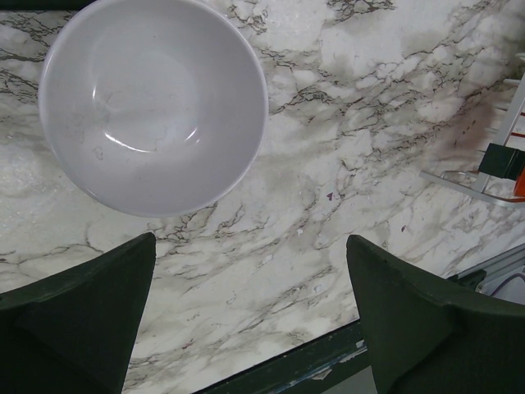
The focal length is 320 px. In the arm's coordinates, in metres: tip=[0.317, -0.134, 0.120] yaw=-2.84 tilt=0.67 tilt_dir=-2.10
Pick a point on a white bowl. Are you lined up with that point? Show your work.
White bowl: pixel (153, 94)
Where the gripper would land if lowered straight down: (209, 200)
Offset right in the image ≈ -0.014 m
Offset up in the image ≈ 0.056 m
Image right, in the arm's axes = (cos(yaw), sin(yaw)) = (cos(-2.84), sin(-2.84)) = (-0.955, -0.297)
Image up, in the arm's axes = (-sin(yaw), cos(yaw)) = (0.297, -0.955)
Move = offset right × image right + offset up × image up = -0.014 × (-0.955, -0.297) + 0.056 × (0.297, -0.955) = (0.030, -0.049) m
New position = tip + move = (0.317, -0.134) + (0.030, -0.049) = (0.347, -0.183) m
Distance to move = √(0.030² + (-0.049)²) = 0.057 m
Lined up (within 0.02 m)? 0.057 ≥ 0.02, so no
